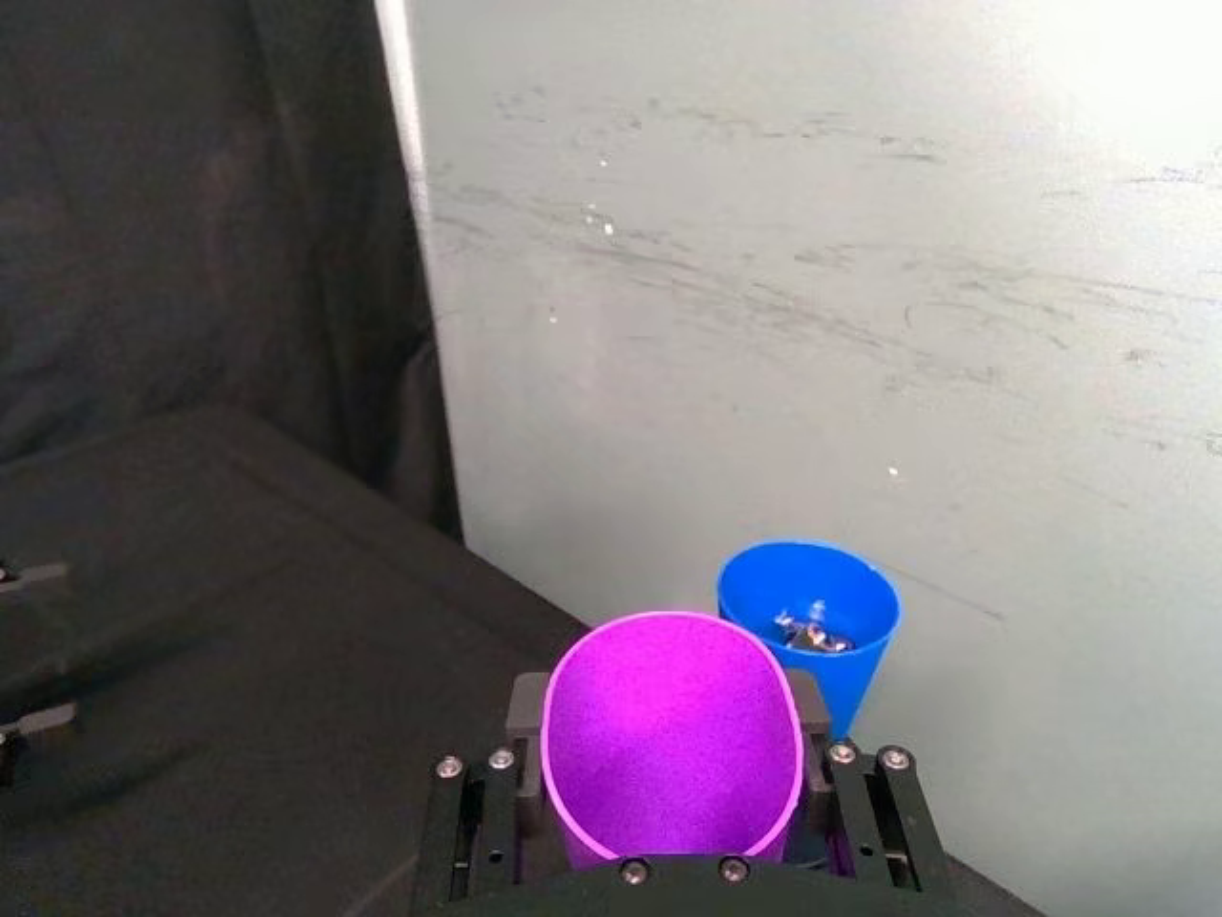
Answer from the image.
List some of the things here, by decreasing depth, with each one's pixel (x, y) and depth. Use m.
1. blue plastic cup: [833, 587], 0.292 m
2. shiny metal piece: [634, 874], 0.090 m
3. shiny metal piece: [734, 870], 0.089 m

